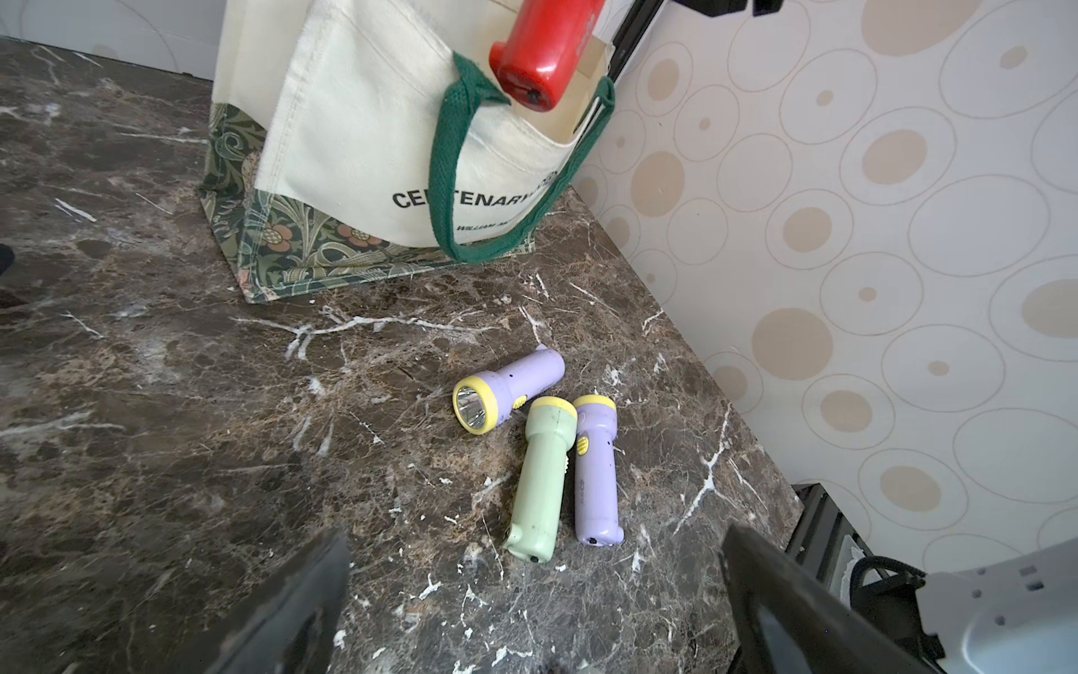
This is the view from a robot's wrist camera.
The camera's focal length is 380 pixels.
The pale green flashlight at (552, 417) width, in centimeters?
Approximately 3.6 cm.
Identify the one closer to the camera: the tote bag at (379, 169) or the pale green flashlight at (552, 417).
The tote bag, by the look of it.
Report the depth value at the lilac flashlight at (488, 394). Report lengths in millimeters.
About 302 mm.
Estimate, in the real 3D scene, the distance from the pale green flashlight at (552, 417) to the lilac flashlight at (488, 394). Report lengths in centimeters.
About 6.2 cm.
